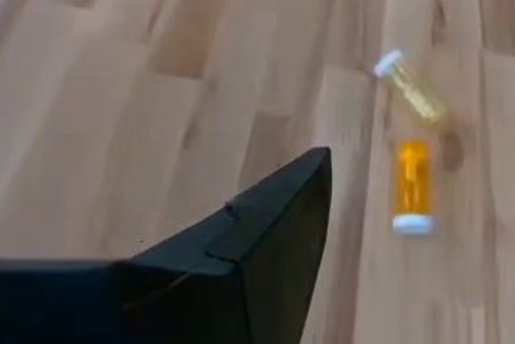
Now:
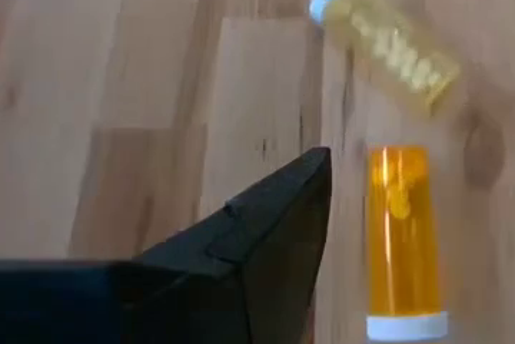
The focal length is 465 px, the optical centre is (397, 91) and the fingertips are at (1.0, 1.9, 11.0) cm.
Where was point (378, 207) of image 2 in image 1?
[401, 172]
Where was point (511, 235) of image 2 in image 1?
[464, 199]
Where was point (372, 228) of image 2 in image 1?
[397, 183]
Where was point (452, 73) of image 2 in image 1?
[442, 112]
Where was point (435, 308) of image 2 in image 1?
[428, 217]
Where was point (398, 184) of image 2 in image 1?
[413, 161]
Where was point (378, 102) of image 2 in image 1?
[403, 121]
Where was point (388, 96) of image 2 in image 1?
[409, 119]
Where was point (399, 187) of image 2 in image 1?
[412, 164]
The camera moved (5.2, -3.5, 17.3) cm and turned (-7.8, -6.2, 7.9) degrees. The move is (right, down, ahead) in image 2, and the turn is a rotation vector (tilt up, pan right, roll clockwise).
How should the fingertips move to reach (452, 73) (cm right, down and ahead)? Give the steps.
Same point in image 1: (442, 112)
Lens distortion: small
With the camera's turn undone = (442, 112) rotated by (7.8, 6.2, -7.9) degrees = (492, 38)
Shift in x = 492 - 452 = 40 px
Pixels from centre = 492 - 397 = 95 px
Depth = (focal length * move right - pixels from centre * move ahead) / shift = (465 * 5.2 - 95 * 17.3) / 40 = (2418 - 1643.5) / 40 = 774.5 / 40 = 19.4 cm
Right of the camera = (x - centre x) * depth / focal length = (452 - 397) * 19.4 / 465 = 2.3 cm
Down from the camera = (y - centre y) * depth / focal length = (73 - 91) * 19.4 / 465 = -0.8 cm
From the fingertips = (right, down, depth) - fingertips = (2.3, -0.8, 19.4) - (1.0, 1.9, 11.0) = (1.3, -2.7, 8.4) cm
Between the fingers? no
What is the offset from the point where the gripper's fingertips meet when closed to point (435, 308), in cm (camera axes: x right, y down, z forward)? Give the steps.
Same point in image 1: (428, 217)
Lens distortion: small
With the camera's turn undone = (428, 217) rotated by (7.8, 6.2, -7.9) degrees = (490, 144)
Shift in y = 144 - 308 = -164 px
Pixels from centre = 144 - 91 = 53 px
Depth = (focal length * move down - pixels from centre * move ahead) / shift = (465 * (-3.5) - 53 * 17.3) / (-164) = (-1627.5 - 916.9) / (-164) = -2544.4 / (-164) = 15.5 cm
Right of the camera = (x - centre x) * depth / focal length = (435 - 397) * 15.5 / 465 = 1.3 cm
Down from the camera = (y - centre y) * depth / focal length = (308 - 91) * 15.5 / 465 = 7.2 cm
From the fingertips = (right, down, depth) - fingertips = (1.3, 7.2, 15.5) - (1.0, 1.9, 11.0) = (0.3, 5.3, 4.5) cm
Between the fingers? no
